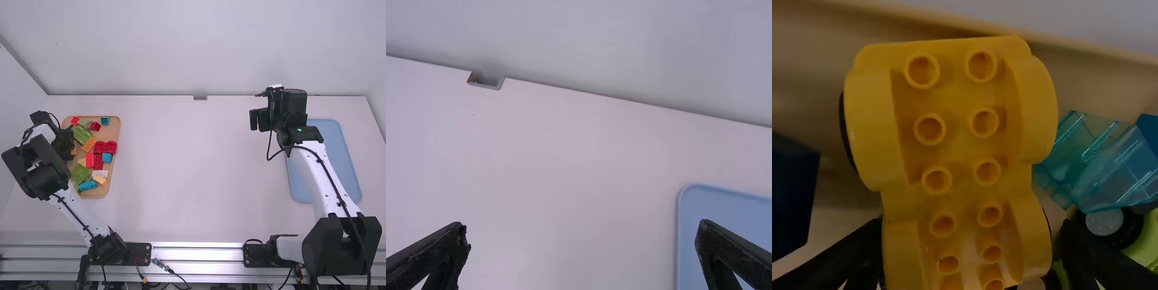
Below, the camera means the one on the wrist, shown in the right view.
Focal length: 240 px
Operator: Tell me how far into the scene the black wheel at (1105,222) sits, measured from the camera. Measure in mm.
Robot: 100 millimeters or so.
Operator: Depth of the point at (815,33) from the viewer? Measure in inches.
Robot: Approximately 2.9 inches.
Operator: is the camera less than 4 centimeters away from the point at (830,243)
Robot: nope
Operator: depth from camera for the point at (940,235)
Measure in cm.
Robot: Around 7.3 centimeters.
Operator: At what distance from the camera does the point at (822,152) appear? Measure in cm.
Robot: The point at (822,152) sits about 8.5 centimeters away.
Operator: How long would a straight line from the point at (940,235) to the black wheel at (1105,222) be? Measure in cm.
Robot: The distance is about 7.3 centimeters.
